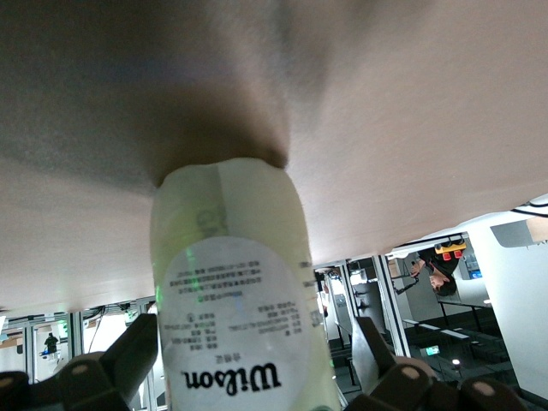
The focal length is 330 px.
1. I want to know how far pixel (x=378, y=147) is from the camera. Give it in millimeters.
155 millimeters
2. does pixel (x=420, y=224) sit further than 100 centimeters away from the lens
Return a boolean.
false
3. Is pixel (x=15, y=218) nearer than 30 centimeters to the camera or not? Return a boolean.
true
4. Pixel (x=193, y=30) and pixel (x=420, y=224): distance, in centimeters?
57.0 centimeters
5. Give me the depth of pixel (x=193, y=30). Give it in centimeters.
6.9 centimeters
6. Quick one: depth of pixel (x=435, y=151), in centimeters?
17.9 centimeters
